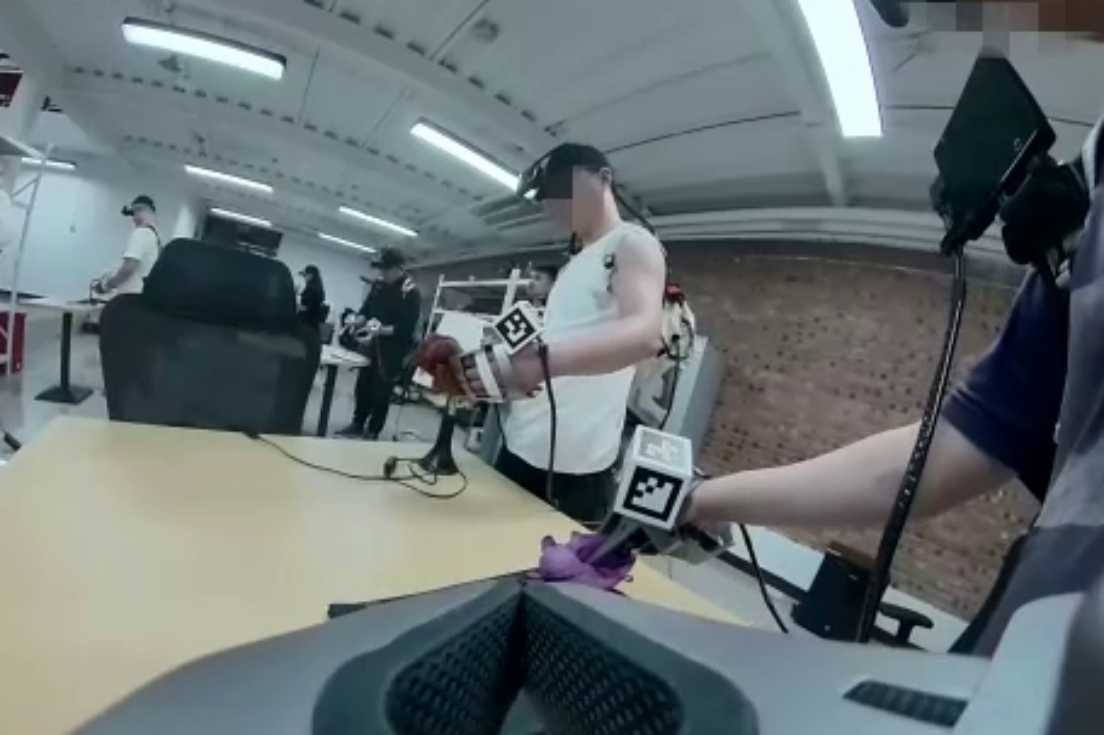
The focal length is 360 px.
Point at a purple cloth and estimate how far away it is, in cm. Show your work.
Location: (561, 563)
Edge pixels: (542, 554), (631, 566)
Apparent size = sqrt((631 - 542)**2 + (566 - 554)**2) = 90 px
Real size ~ 11.7 cm
Distance from the camera = focal length * real size / apparent size = 360 * 11.7 / 90 = 46.8 cm
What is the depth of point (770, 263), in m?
2.507
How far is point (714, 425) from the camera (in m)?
2.775
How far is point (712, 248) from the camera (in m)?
2.906
